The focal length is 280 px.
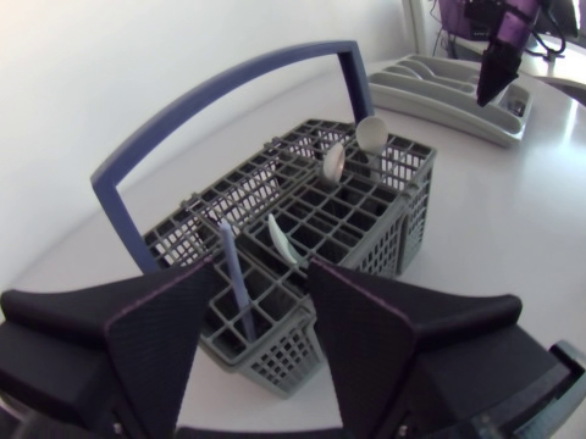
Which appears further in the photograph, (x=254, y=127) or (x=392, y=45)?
(x=392, y=45)

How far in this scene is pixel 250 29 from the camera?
0.589m

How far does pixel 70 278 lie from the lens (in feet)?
1.198

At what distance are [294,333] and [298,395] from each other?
10.2 cm

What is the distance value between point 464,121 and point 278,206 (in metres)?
0.387

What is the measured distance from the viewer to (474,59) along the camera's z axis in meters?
0.898

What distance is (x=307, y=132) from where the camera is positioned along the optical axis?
27.7 centimetres

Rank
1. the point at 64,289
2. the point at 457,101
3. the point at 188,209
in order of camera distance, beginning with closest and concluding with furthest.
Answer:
the point at 188,209 → the point at 64,289 → the point at 457,101

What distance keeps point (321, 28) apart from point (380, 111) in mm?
453

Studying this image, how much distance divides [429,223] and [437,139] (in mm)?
194

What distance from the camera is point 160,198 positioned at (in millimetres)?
474

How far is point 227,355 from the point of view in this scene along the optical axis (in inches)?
4.89

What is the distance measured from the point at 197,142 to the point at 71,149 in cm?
30.2

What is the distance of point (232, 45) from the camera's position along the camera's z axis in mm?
579

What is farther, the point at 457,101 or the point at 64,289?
the point at 457,101

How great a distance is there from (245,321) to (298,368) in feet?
0.244

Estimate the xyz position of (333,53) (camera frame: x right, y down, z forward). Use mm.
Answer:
(33, -120, 175)

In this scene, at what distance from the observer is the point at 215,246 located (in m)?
0.180

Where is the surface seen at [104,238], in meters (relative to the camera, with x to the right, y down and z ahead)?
(-0.345, 0.041, 0.425)

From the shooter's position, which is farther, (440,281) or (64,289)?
(64,289)

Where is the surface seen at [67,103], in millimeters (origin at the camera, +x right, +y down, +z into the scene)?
(-448, -230, 382)

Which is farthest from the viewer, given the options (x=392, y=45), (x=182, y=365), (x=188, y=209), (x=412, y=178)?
(x=392, y=45)

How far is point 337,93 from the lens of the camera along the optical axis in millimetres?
638
